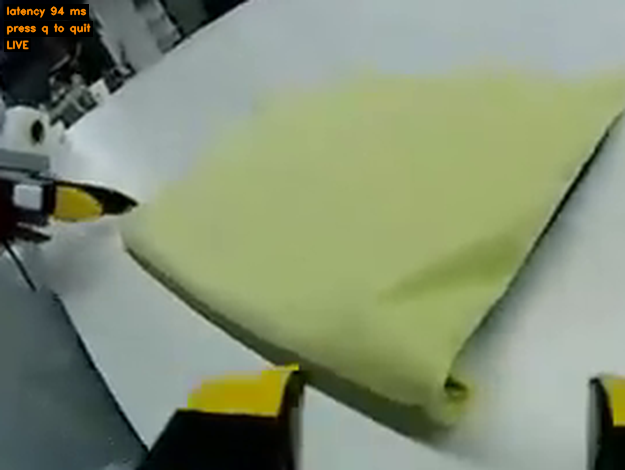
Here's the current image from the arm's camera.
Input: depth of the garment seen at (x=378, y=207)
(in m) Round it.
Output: 0.26
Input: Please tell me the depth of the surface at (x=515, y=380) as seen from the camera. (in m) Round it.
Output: 0.15
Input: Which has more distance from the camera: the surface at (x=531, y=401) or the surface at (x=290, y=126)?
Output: surface at (x=290, y=126)
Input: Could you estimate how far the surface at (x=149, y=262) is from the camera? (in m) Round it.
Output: 0.35
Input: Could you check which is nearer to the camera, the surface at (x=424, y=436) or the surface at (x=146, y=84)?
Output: surface at (x=424, y=436)
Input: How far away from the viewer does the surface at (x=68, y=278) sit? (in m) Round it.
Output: 0.43
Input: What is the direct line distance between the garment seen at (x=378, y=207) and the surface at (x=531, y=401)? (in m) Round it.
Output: 0.14
